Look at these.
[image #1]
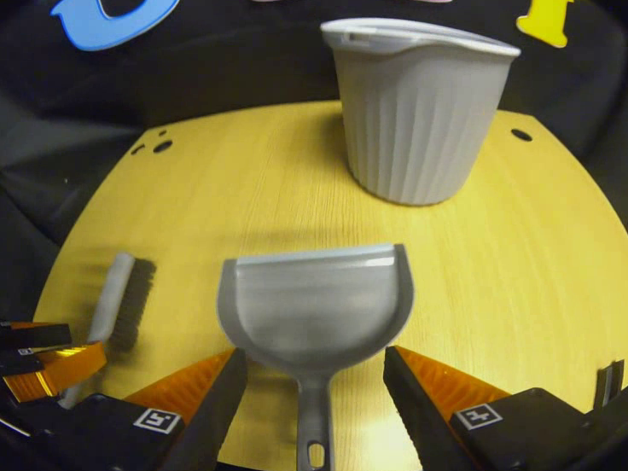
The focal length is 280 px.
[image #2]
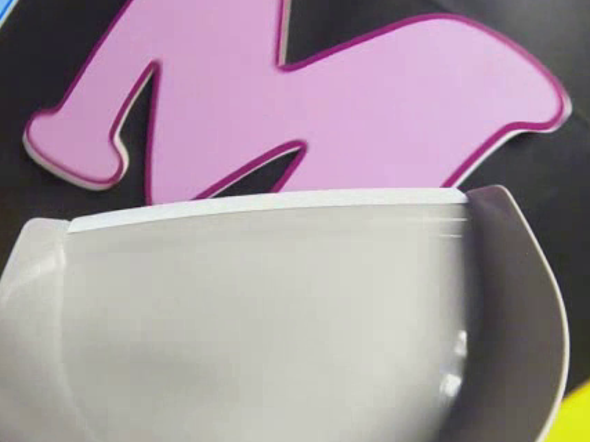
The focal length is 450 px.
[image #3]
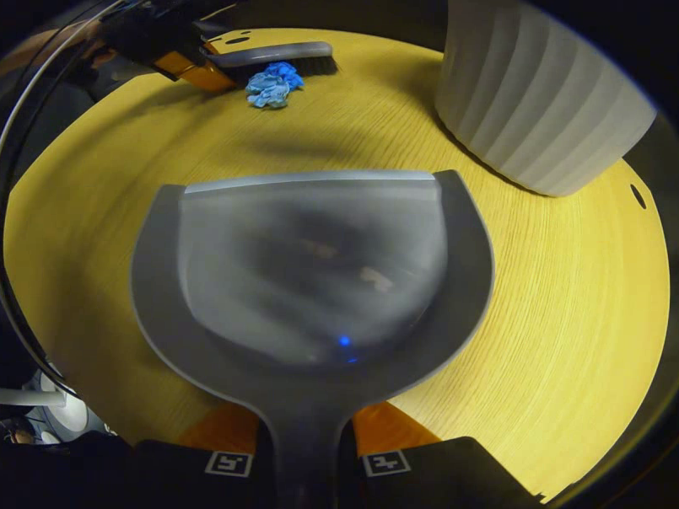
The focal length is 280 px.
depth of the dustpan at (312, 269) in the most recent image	0.156 meters
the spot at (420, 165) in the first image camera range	0.274 meters
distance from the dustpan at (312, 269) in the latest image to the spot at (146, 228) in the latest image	0.110 meters
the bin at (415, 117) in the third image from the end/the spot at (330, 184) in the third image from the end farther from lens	the spot at (330, 184) in the third image from the end
